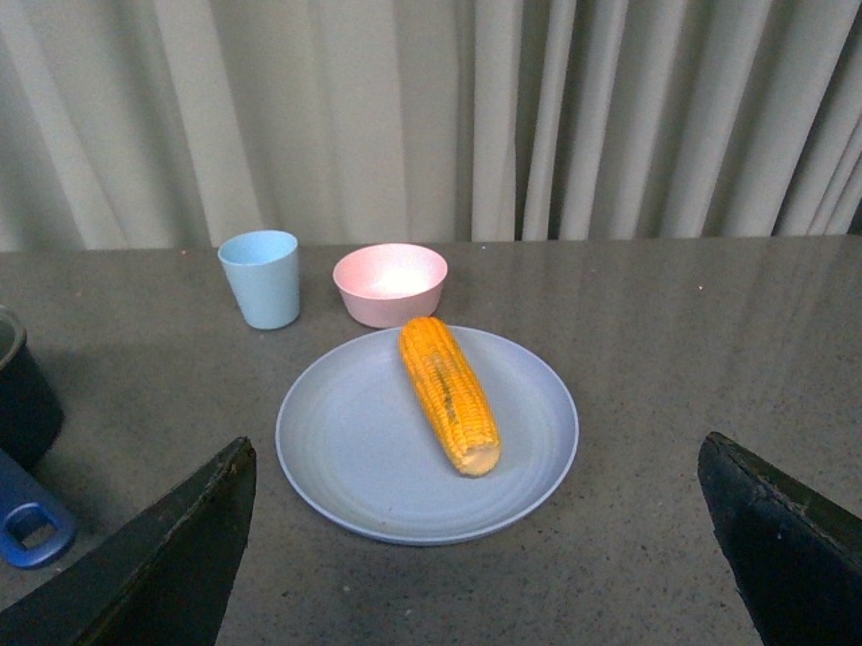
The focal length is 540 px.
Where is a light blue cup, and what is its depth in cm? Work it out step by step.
Location: (261, 296)
Opposite edges: (258, 232), (260, 329)
Size in pixels = √((260 − 258)² + (329 − 232)²) = 97 px
Physical size ≈ 10.0 cm
Distance = focal length × physical size / size in pixels = 540 × 10.0 / 97 = 55.7 cm
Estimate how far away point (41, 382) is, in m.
0.421
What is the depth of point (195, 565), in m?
0.078
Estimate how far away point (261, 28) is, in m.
0.583
